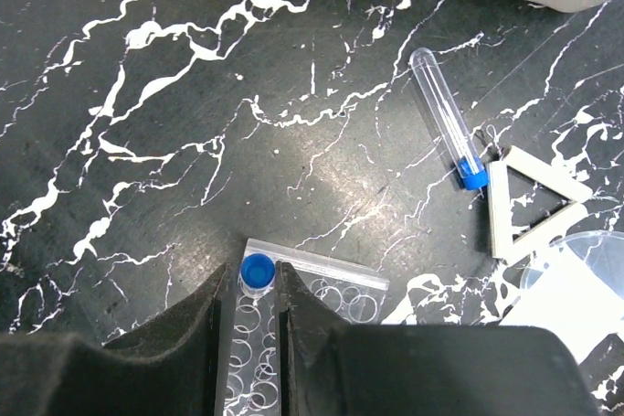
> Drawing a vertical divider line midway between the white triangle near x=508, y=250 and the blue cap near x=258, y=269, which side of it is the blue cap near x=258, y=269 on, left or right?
Left.
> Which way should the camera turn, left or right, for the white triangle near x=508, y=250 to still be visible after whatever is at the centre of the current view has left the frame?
Right.
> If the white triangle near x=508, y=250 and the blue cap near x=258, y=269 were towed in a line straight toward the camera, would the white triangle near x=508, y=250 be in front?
No.
